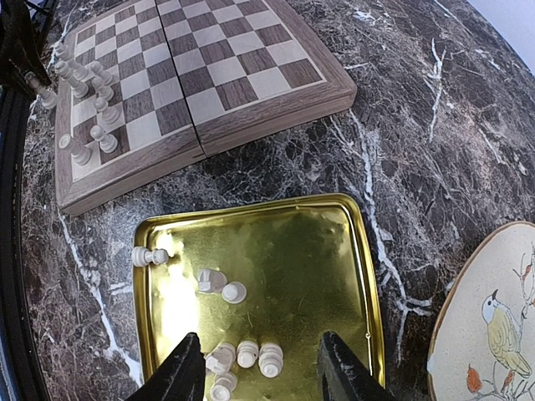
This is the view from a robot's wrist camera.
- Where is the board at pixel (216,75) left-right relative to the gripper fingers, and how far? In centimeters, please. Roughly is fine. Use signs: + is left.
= +4
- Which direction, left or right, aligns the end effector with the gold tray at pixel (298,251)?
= right
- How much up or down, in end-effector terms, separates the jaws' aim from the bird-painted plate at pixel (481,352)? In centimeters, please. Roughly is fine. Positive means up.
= -9
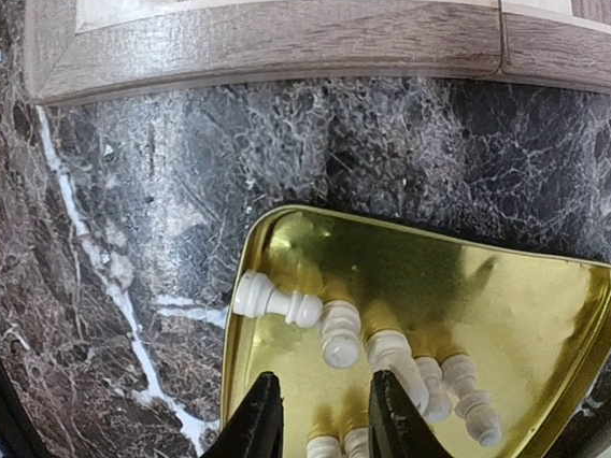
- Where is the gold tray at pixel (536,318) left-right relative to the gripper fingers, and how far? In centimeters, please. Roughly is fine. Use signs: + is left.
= -9
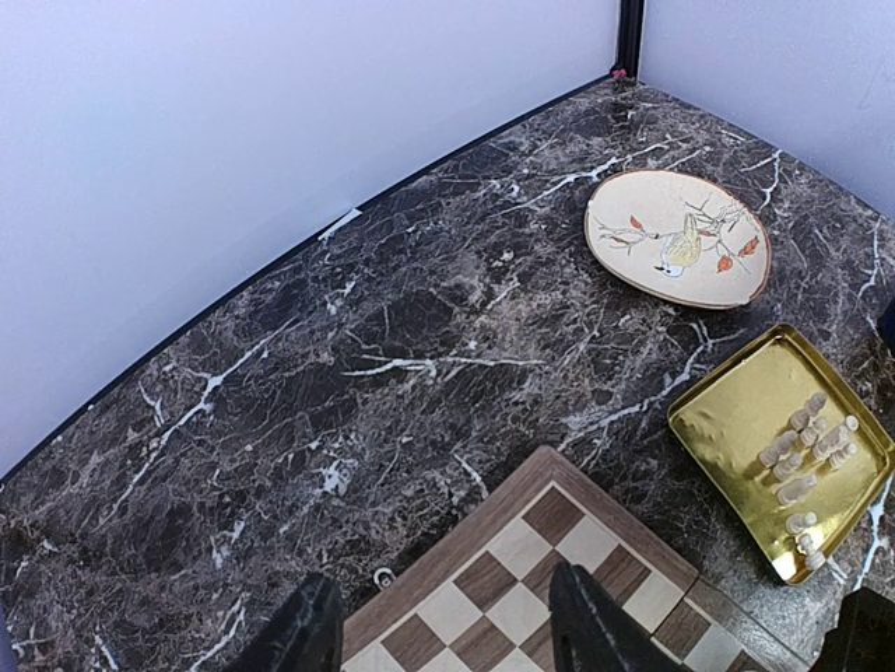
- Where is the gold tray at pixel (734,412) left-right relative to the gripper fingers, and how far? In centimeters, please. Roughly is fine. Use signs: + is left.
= -24
